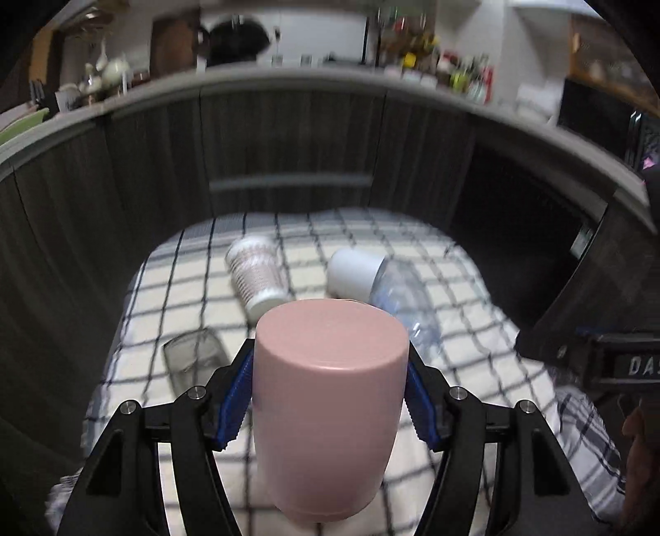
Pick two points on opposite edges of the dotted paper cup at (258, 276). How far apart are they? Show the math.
True size ≈ 6.0 cm
Edges: (234, 285), (280, 269)
Size in pixels = √((280 - 234)² + (285 - 269)²) = 49 px
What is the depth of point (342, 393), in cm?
7.1
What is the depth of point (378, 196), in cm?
94.5
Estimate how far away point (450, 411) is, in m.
0.067
